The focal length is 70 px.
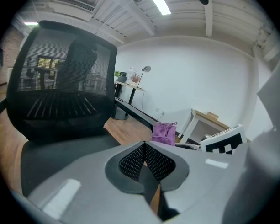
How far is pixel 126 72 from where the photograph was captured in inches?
99.59

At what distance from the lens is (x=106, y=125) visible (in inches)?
43.81

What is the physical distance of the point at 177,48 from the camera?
4.247 ft

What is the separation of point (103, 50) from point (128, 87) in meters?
2.305

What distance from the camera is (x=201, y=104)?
3.914 feet

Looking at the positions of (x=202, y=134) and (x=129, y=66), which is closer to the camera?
(x=202, y=134)

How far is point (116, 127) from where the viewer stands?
118.3cm

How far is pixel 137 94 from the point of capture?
226.4cm

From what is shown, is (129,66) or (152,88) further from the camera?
(129,66)

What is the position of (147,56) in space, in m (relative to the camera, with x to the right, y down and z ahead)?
(0.218, -1.861, 1.910)

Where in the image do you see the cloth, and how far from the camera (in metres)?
(164,132), 0.182 metres

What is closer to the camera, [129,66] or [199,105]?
[199,105]

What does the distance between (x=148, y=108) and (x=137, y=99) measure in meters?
0.517

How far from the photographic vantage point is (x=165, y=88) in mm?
1671

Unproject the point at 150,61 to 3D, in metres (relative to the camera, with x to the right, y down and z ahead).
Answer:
(0.323, -1.592, 1.851)

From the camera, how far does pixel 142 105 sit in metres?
2.155

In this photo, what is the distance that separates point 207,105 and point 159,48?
208.6 centimetres

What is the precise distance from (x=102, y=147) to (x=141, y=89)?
3.726 feet
